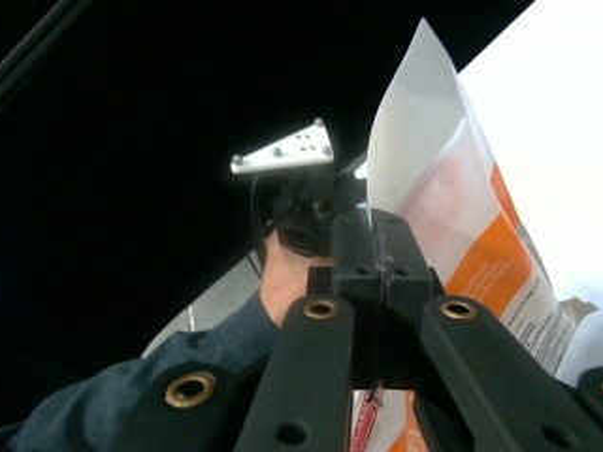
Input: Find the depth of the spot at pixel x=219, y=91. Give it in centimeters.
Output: 105.8 centimeters
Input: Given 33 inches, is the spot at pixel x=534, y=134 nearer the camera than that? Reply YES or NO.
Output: YES
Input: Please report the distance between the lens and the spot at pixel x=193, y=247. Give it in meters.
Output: 1.286 meters
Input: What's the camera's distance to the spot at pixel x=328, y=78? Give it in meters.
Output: 1.137 meters
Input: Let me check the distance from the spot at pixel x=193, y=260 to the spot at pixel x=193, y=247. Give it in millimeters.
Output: 51 millimeters
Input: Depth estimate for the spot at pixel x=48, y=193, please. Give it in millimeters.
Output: 1048 millimeters
